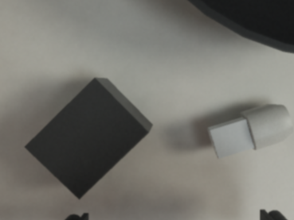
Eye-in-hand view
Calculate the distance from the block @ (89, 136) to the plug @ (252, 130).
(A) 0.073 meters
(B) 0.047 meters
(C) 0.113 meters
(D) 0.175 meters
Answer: A
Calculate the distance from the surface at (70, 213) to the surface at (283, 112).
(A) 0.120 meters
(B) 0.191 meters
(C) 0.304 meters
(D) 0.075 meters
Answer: A
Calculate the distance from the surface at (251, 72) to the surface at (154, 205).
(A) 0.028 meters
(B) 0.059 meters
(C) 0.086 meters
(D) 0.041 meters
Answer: C
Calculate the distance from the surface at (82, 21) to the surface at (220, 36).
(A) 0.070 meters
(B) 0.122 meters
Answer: A
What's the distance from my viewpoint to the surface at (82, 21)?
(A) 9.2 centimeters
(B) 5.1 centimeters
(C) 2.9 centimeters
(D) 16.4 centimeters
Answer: D
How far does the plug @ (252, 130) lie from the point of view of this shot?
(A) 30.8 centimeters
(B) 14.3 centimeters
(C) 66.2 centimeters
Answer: B
